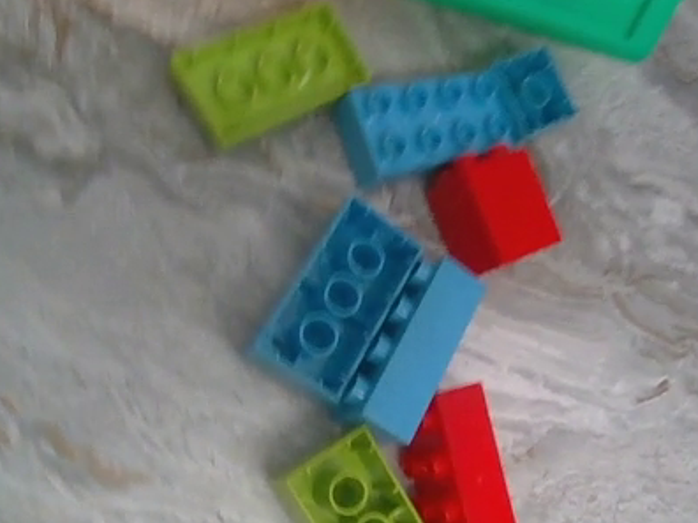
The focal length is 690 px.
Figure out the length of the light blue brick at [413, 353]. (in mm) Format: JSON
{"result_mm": 64}
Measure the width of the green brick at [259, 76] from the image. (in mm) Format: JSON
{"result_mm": 34}
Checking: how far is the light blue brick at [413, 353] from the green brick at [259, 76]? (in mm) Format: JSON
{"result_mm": 108}
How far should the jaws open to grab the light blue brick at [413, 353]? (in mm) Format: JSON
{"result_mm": 24}
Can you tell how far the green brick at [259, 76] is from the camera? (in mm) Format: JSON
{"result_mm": 233}
